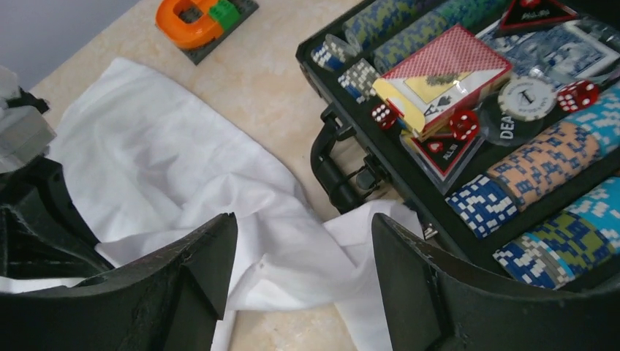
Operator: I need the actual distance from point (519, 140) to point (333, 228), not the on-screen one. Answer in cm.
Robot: 16.5 centimeters
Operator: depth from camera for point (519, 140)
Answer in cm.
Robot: 24.5 centimeters
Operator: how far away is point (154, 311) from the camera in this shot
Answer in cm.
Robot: 7.1 centimeters
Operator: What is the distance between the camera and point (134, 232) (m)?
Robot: 0.372 meters
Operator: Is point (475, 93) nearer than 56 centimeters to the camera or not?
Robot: Yes
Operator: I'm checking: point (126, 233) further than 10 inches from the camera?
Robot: Yes
